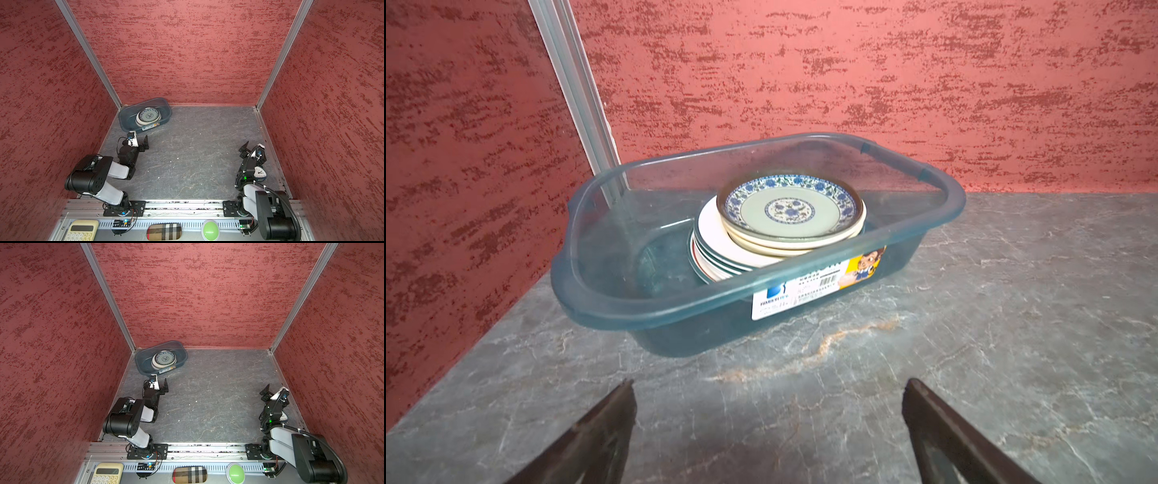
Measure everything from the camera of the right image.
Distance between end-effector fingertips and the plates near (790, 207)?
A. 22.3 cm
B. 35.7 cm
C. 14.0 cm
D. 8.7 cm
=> A
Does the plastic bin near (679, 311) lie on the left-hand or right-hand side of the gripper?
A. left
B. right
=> A
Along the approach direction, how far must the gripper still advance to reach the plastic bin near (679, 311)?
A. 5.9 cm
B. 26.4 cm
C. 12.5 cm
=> A
